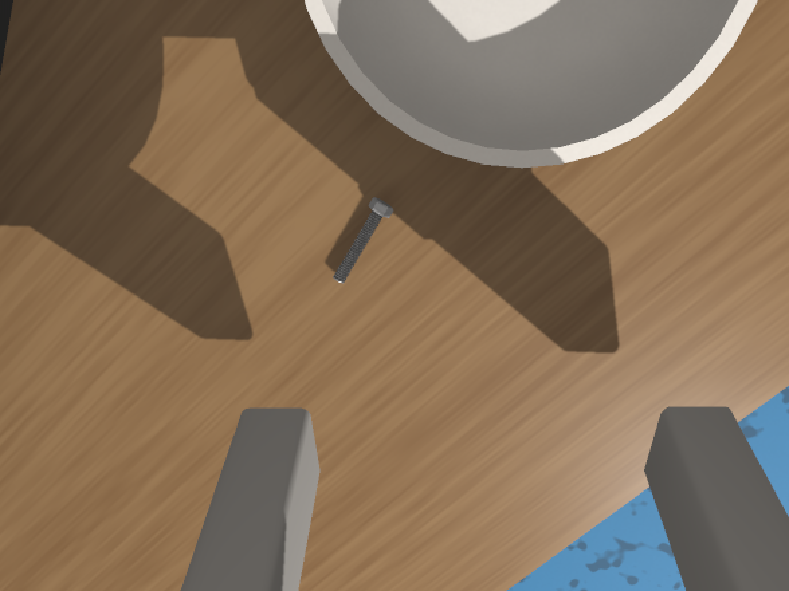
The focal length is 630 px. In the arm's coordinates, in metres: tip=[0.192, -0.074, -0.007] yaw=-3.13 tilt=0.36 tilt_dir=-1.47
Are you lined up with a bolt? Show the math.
Bolt: pixel (364, 237)
Going straight down, the gripper lands at: (478, 391)
Error right in the image ≈ -0.027 m
Error up in the image ≈ 0.038 m
Image right, in the arm's axes = (cos(yaw), sin(yaw)) = (cos(-3.13), sin(-3.13)) = (-1.000, -0.012)
Image up, in the arm's axes = (-sin(yaw), cos(yaw)) = (0.012, -1.000)
Move = error right × image right + error up × image up = -0.027 × (-1.000, -0.012) + 0.038 × (0.012, -1.000) = (0.027, -0.038) m
Goal = tip + move = (0.192, -0.074) + (0.027, -0.038) = (0.219, -0.112) m
Length of the move = √(0.027² + (-0.038)²) = 0.047 m
Lined up (within 0.02 m)? 0.047 ≥ 0.02, so no
